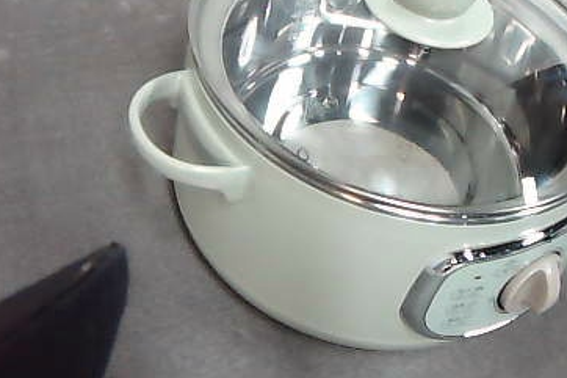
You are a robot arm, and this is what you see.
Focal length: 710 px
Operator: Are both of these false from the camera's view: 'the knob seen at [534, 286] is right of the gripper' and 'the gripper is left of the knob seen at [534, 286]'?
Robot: no
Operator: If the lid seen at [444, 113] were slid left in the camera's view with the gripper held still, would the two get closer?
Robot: yes
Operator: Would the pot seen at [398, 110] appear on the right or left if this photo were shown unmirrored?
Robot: right
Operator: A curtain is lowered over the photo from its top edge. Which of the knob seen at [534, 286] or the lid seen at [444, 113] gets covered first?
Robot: the lid
